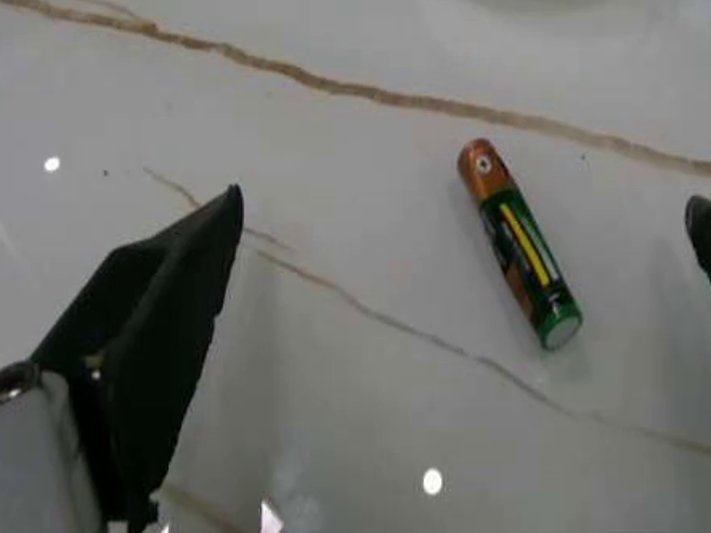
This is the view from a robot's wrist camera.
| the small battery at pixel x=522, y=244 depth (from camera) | 11.5 centimetres |
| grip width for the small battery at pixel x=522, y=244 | 1.1 centimetres |
